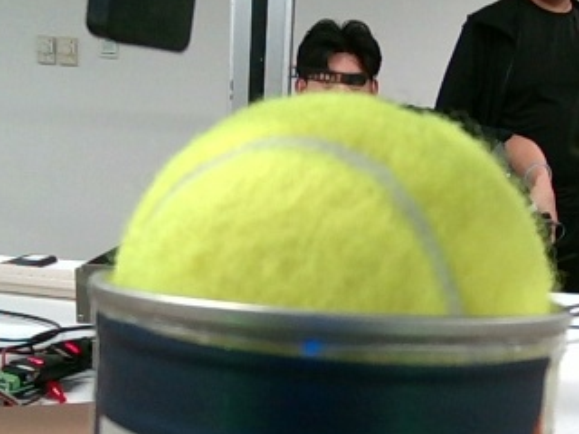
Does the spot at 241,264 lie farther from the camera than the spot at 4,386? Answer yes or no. No.
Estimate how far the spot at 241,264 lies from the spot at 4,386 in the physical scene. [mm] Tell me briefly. ~590 mm
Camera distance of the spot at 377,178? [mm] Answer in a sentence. It's about 86 mm away.
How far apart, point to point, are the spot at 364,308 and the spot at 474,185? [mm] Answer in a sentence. They're about 23 mm apart.
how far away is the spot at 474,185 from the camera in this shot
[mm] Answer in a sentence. That's 89 mm.
